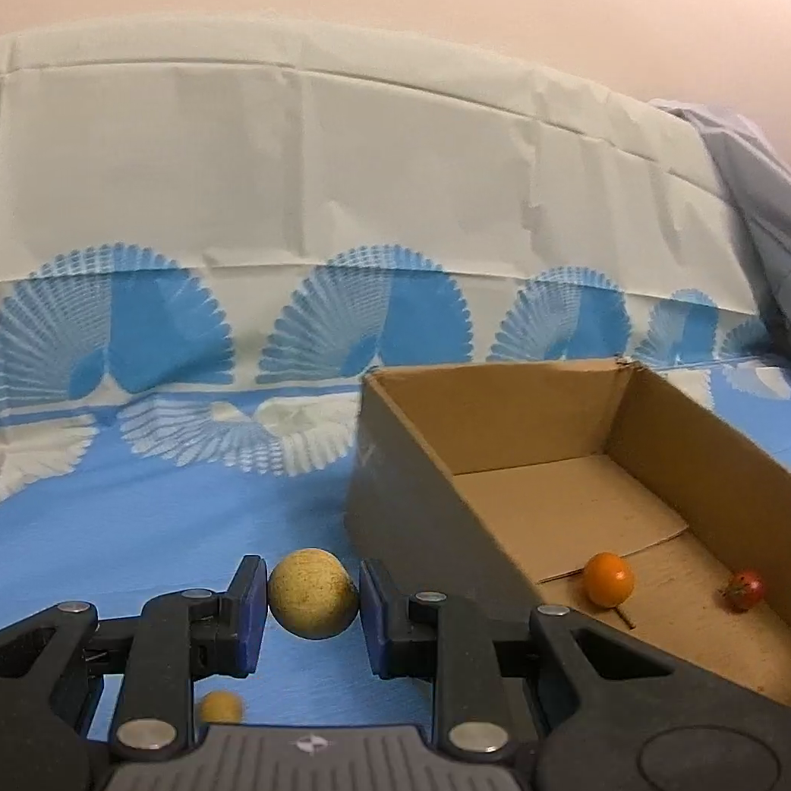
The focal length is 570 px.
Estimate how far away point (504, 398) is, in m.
0.448
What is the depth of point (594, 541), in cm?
40.9
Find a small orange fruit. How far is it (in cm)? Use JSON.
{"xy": [607, 578], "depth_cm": 34.4}
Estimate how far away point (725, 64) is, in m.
0.828
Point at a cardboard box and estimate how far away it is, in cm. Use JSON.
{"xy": [490, 476], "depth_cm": 48.3}
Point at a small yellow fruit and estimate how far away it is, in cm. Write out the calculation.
Location: (313, 596)
Edges: (285, 557), (336, 634)
Size in the image = √((336 - 285)² + (634 - 557)²) = 92 px
Physical size ≈ 2.4 cm
Distance = focal length × physical size / size in the image = 570 × 2.4 / 92 = 14.9 cm
